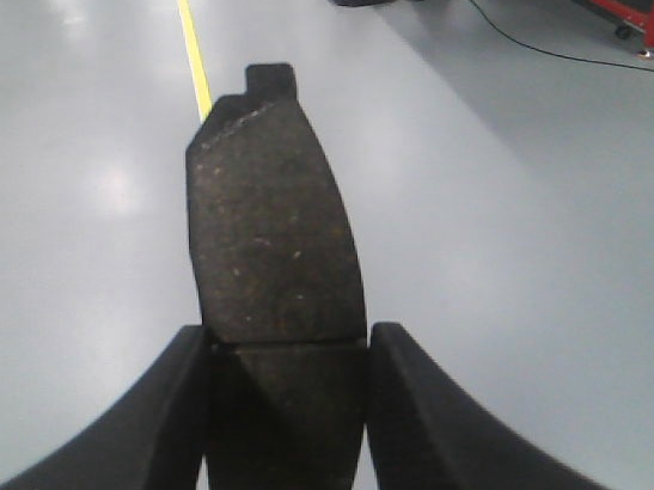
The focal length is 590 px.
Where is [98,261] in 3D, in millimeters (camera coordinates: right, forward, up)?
(-565, 1442, -41)

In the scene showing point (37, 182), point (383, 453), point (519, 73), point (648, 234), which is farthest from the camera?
point (519, 73)

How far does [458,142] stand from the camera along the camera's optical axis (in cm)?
181.0

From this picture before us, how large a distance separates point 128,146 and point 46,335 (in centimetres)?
74.6

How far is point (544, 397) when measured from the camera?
1.166 metres

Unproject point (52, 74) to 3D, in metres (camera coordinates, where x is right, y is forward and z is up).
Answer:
(-1.081, 2.255, 0.670)

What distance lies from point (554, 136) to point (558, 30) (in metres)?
0.877

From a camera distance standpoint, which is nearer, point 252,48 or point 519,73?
point 519,73

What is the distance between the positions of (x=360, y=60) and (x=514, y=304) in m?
1.290

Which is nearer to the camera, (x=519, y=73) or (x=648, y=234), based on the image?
(x=648, y=234)

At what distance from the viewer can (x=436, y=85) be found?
2.085m

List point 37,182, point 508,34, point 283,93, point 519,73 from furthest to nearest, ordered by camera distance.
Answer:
point 508,34 → point 519,73 → point 37,182 → point 283,93

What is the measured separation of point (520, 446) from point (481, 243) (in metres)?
1.425

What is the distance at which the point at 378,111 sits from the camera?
1968 millimetres

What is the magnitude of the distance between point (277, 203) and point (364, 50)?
2340mm

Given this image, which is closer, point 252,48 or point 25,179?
point 25,179

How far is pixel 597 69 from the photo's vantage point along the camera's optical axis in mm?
2154

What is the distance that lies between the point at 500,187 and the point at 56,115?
1.490 meters

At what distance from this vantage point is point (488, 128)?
6.116ft

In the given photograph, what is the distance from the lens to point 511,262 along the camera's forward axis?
1.420 m

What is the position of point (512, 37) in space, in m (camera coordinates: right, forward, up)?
(0.740, 2.399, 0.833)

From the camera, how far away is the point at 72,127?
194.0 cm

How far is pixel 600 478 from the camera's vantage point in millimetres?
1052
